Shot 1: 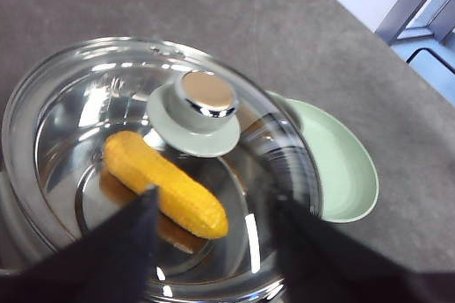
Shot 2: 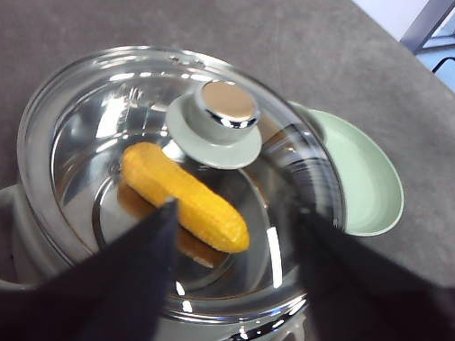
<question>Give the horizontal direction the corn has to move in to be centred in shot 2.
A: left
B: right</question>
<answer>B</answer>
